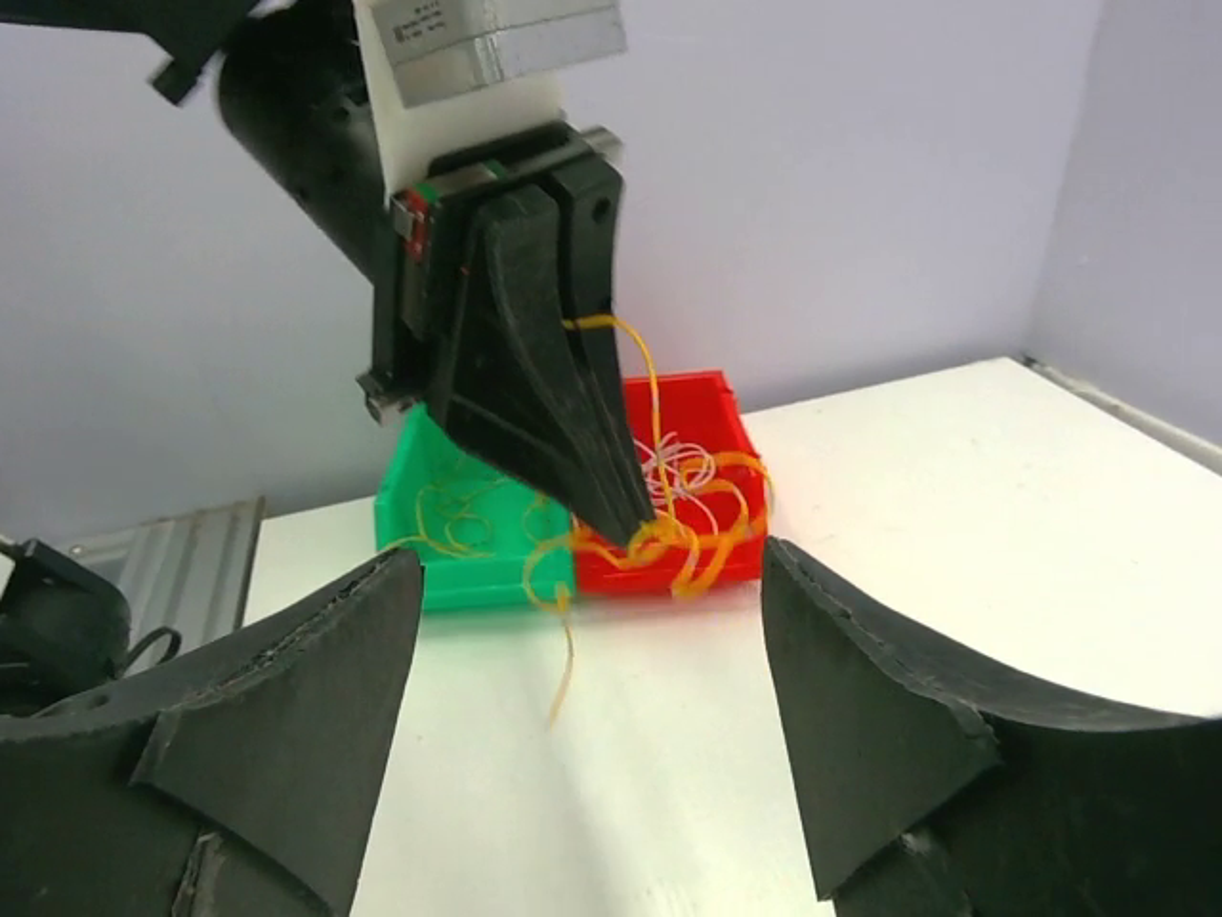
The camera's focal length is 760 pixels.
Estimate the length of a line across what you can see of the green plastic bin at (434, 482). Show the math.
Physical span ≈ 11.0 cm
Opposite edges: (384, 479), (521, 579)
Span in the image = sqrt((521 - 384)^2 + (579 - 479)^2) = 170 px
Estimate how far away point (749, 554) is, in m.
0.46
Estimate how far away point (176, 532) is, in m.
0.58
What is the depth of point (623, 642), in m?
0.45
